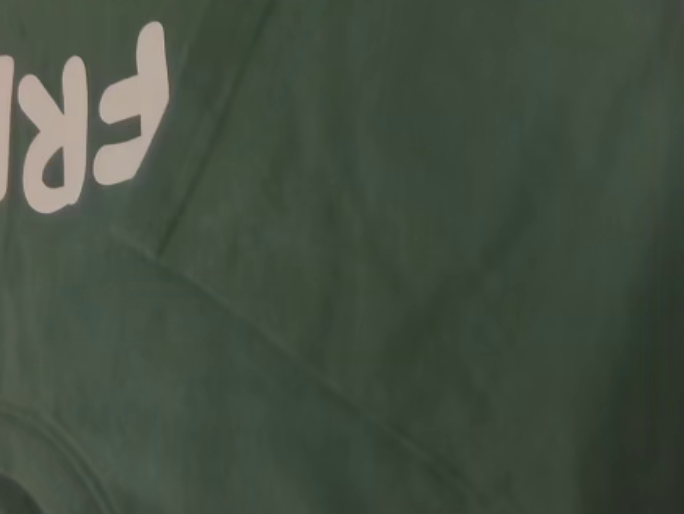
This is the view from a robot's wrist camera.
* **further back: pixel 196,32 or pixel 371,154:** Pixel 196,32
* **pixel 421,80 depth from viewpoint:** 23.8 cm
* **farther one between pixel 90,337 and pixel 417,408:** Pixel 90,337
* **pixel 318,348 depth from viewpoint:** 24.8 cm
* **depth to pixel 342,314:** 24.4 cm
